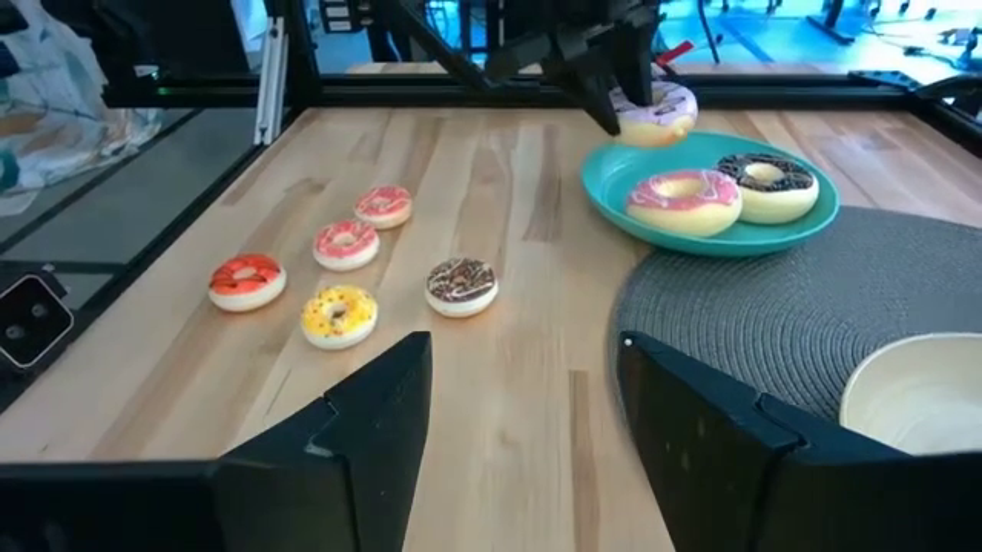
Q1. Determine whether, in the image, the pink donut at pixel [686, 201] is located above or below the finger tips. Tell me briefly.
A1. In the image, the pink donut at pixel [686, 201] is above the finger tips.

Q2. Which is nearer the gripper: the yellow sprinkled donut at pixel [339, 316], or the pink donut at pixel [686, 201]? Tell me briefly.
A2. Looks like the yellow sprinkled donut.

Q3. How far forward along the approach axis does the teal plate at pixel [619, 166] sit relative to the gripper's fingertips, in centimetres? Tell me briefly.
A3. The teal plate: 37.4 centimetres.

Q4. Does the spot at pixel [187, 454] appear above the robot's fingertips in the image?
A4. No.

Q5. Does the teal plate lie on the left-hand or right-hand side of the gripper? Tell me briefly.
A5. Looks like right.

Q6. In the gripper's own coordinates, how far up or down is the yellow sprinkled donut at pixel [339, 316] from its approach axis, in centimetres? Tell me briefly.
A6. Move 8.3 centimetres down.

